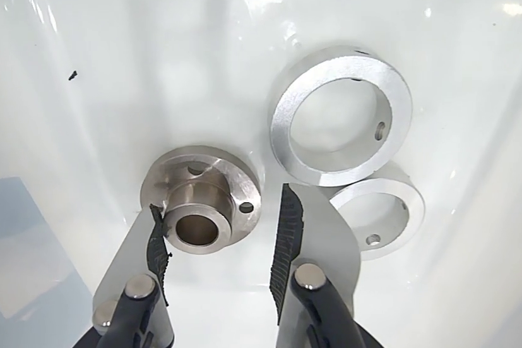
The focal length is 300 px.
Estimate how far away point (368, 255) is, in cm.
15.1
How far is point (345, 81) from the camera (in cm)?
11.1
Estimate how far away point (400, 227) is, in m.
0.14
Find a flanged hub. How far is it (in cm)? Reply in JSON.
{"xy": [199, 208], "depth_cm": 11.7}
